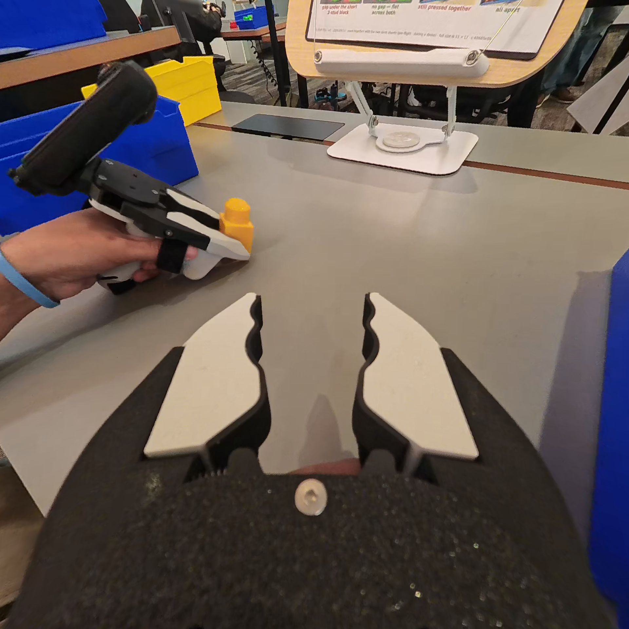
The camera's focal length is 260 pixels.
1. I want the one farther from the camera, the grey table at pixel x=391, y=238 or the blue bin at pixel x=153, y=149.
the blue bin
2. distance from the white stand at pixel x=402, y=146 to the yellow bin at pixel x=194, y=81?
about 0.533 meters
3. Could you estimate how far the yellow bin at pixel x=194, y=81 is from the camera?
about 0.618 meters
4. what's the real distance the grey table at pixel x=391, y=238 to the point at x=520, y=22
about 0.236 meters
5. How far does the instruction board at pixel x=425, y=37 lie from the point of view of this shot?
about 0.301 meters
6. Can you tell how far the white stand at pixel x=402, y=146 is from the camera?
about 0.443 meters
